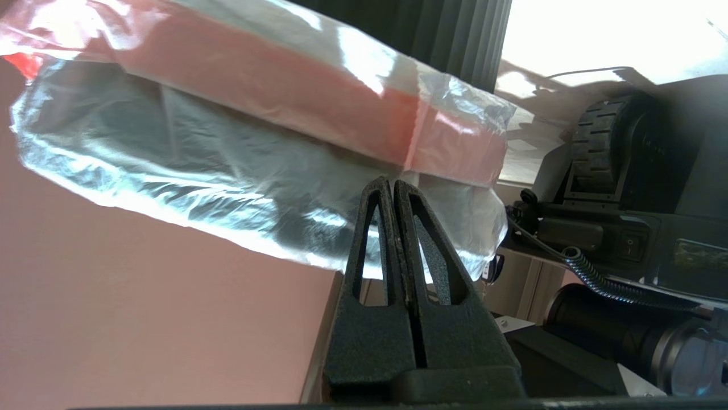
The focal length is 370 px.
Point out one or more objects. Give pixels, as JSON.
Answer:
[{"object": "pink-edged film", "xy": [318, 108]}]

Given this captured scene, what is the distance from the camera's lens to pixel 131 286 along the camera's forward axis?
28.08 inches

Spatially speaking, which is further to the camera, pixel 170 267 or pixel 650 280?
pixel 170 267

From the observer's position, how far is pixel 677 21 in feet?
1.137

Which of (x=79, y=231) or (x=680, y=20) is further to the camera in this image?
(x=79, y=231)

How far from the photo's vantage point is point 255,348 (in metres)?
0.815

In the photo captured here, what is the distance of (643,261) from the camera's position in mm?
394

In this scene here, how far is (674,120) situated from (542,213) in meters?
0.199

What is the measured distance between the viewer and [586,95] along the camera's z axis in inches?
21.24

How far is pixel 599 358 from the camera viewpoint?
18.39 inches

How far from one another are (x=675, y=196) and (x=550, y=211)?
0.140m

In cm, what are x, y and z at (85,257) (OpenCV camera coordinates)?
(-51.9, 9.4, 68.0)

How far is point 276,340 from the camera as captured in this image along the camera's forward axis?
2.719ft

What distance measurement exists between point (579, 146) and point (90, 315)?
34.79 inches

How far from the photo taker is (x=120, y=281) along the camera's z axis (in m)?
0.705

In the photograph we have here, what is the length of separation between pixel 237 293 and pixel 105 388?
0.293m

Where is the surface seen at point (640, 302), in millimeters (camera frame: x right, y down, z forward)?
(340, 117, 442)

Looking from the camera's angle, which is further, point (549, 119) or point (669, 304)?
point (549, 119)
